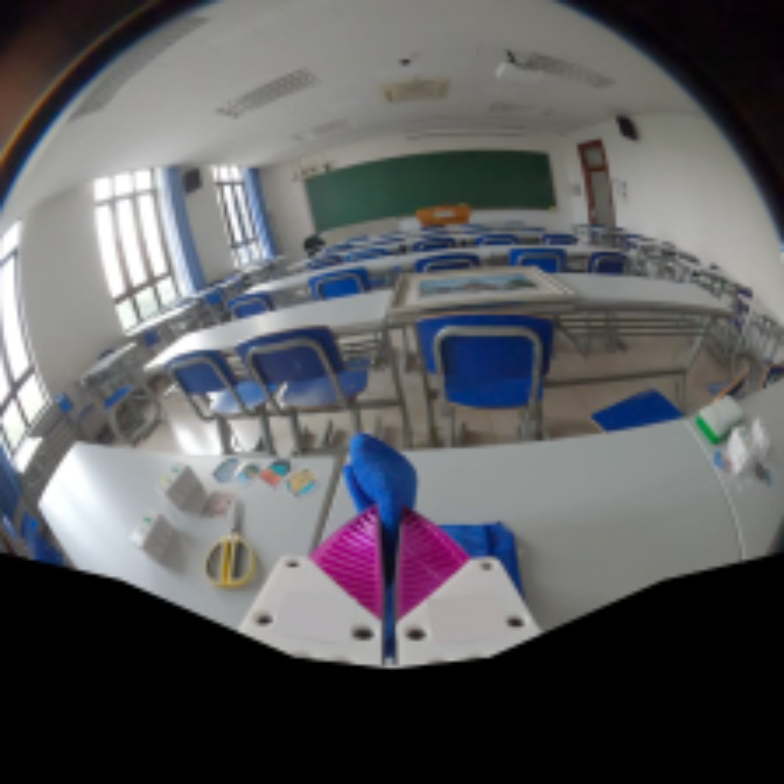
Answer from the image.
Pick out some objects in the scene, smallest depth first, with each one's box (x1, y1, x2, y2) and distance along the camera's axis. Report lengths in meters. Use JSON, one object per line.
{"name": "yellow scissors", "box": [206, 508, 256, 588], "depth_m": 0.306}
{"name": "small white box", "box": [161, 466, 206, 511], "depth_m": 0.408}
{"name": "blue chair", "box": [592, 388, 682, 434], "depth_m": 0.820}
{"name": "blue chair", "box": [416, 312, 553, 448], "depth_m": 0.833}
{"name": "blue chair", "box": [234, 326, 410, 455], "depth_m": 1.050}
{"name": "framed picture", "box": [392, 266, 578, 312], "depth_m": 1.093}
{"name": "blue chair", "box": [168, 350, 276, 455], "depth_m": 1.129}
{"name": "blue chair", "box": [508, 248, 567, 273], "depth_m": 1.584}
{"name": "blue chair", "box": [413, 252, 483, 273], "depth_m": 1.586}
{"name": "blue chair", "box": [308, 266, 371, 301], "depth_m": 1.821}
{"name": "blue chair", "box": [228, 294, 276, 318], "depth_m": 1.830}
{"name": "black speaker", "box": [182, 168, 203, 192], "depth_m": 3.353}
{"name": "blue curtain", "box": [158, 168, 206, 294], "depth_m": 3.466}
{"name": "blue curtain", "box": [242, 168, 276, 259], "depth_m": 5.088}
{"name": "green chalkboard", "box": [304, 150, 556, 231], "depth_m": 5.283}

